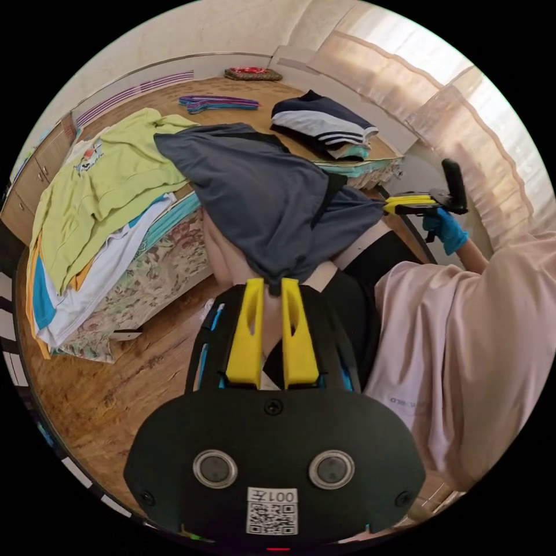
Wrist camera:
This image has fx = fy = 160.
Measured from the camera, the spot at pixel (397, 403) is 11.4 cm away.
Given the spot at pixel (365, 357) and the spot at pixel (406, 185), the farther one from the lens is the spot at pixel (406, 185).
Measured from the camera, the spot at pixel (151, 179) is 24.2 cm away.
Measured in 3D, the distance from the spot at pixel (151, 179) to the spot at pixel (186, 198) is 12.8 cm.
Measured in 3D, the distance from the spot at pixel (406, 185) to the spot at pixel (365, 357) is 177.1 cm.
